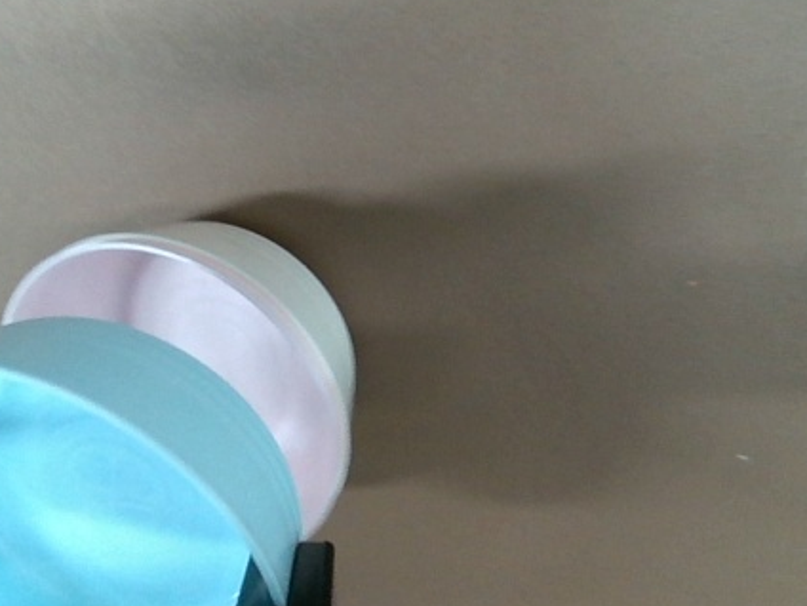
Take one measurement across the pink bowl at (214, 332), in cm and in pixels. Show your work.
True span ≈ 10.4 cm
Edges: (79, 240), (351, 433)
Span in pixels = √((351 − 79)² + (433 − 240)²) = 334 px
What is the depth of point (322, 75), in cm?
22.2
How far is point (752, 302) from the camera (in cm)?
21.1
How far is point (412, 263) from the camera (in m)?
0.240
